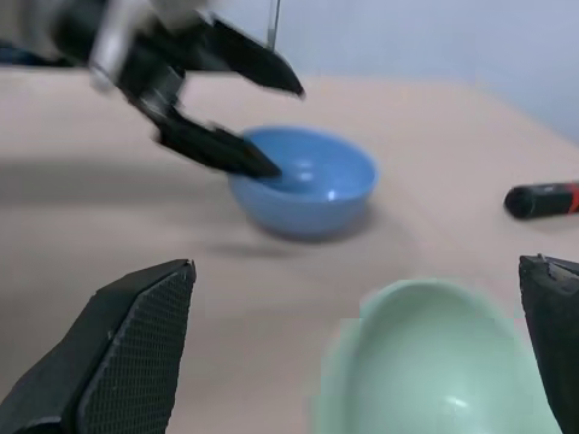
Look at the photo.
### how far away is the spot at 3,415 from the spot at 162,89
(in inches)
about 10 in

### How far into the scene is the spot at 3,415, counting from the camera, in inches?
about 2 in

### Say the depth of the spot at 159,23. (in inches)
about 11 in

